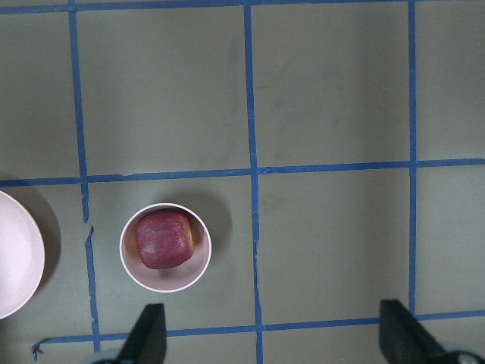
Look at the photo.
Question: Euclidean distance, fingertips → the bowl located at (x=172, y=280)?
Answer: 350 millimeters

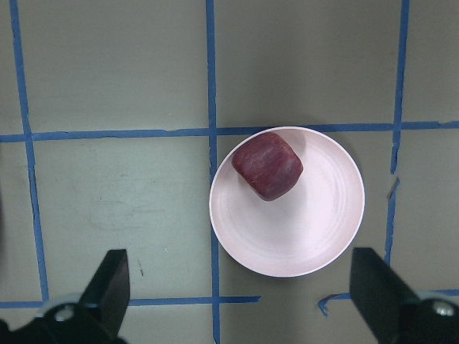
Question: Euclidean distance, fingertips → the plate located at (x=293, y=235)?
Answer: 357 millimeters

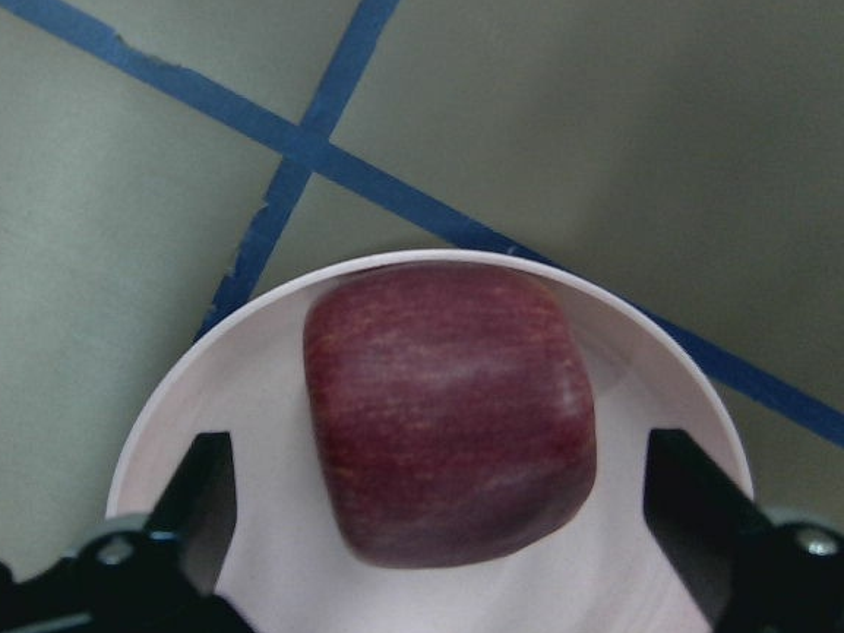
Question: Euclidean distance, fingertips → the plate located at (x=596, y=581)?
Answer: 113 millimeters

